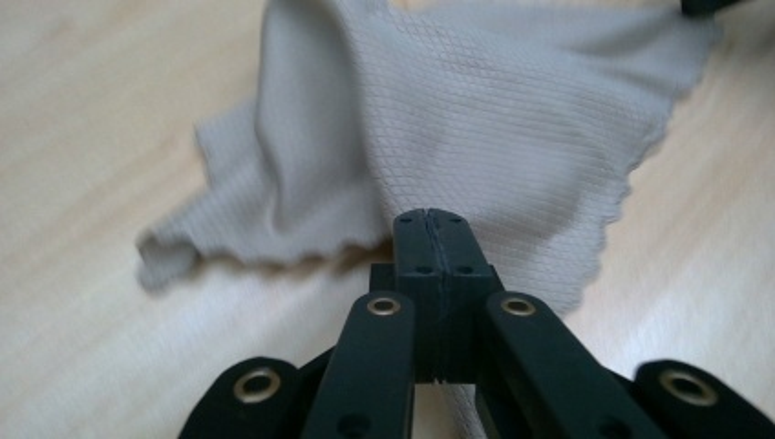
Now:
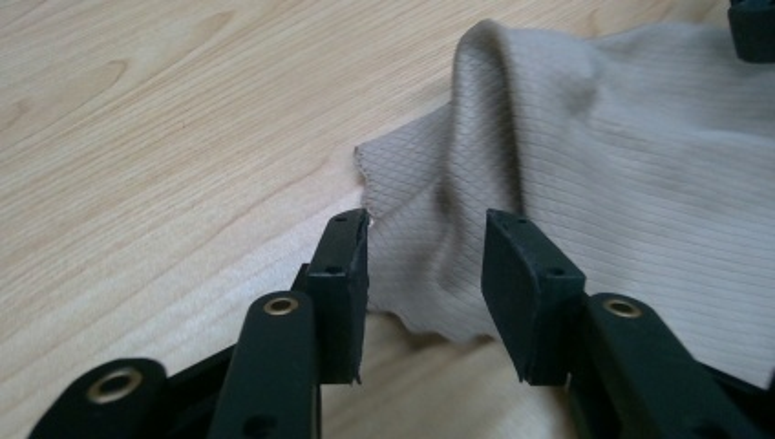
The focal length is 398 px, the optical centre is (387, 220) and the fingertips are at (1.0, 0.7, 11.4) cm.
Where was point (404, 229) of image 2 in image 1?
[236, 189]
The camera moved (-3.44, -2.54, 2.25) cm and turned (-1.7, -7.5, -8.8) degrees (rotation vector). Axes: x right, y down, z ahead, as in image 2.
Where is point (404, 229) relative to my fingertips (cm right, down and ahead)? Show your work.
In image 1: (236, 189)
Lens distortion: small
Corrected for the turn = (236, 189) rotated by (1.7, 7.5, 8.8) degrees = (300, 160)
Shift in x = 300 - 404 = -104 px
Pixels from centre = 300 - 387 = -87 px
Depth = (focal length · move right - pixels from centre · move ahead) / shift = (398 · (-3.44) - (-87) · 2.25) / (-104) = (-1369.12 - (-195.75)) / (-104) = -1173.37 / (-104) = 11.3 cm
Right of the camera = (x - centre x) · depth / focal length = (404 - 387) · 11.3 / 398 = 0.5 cm
Down from the camera = (y - centre y) · depth / focal length = (229 - 220) · 11.3 / 398 = 0.3 cm
From the fingertips = (right, down, depth) - fingertips = (0.5, 0.3, 11.3) - (1.0, 0.7, 11.4) = (-0.5, -0.4, -0.1) cm
Is that point where the fingertips would close? yes
